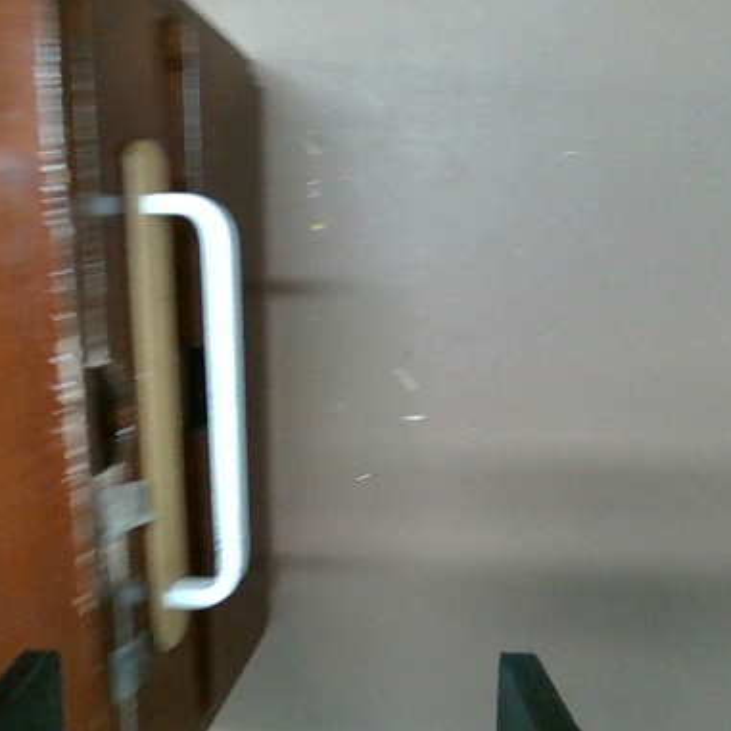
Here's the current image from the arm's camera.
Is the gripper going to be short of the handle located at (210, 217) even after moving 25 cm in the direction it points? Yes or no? no
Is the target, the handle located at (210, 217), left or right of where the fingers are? left
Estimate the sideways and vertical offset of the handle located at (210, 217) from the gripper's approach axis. left 3.4 cm, then up 11.6 cm
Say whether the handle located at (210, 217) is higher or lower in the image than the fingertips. higher
